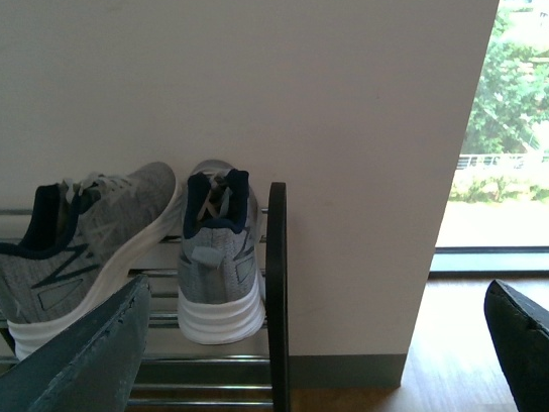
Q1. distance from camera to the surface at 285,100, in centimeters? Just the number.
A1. 50.5

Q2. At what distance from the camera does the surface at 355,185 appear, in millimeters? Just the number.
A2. 573

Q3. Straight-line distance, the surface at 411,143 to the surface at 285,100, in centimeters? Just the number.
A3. 18.3

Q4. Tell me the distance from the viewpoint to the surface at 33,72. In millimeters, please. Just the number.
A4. 485

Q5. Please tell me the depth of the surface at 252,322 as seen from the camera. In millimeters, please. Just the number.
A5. 377

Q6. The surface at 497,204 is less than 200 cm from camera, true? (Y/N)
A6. Y.

